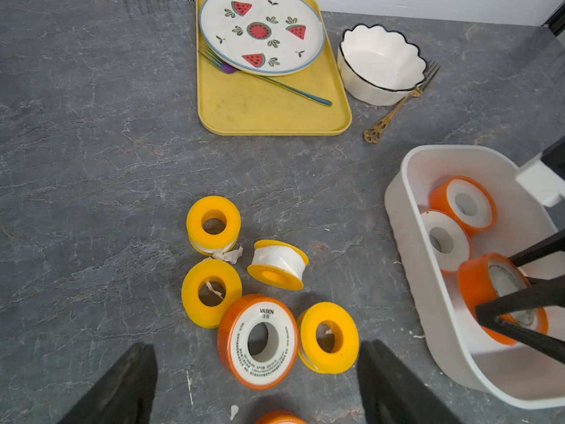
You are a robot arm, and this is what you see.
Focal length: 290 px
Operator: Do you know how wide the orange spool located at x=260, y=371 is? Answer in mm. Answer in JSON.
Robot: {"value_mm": 75}
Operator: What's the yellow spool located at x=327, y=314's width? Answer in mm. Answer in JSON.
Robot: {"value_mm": 58}
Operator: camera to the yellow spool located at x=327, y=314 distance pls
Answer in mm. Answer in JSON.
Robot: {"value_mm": 290}
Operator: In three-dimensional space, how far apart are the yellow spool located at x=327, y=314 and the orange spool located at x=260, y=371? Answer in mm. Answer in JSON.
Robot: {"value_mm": 82}
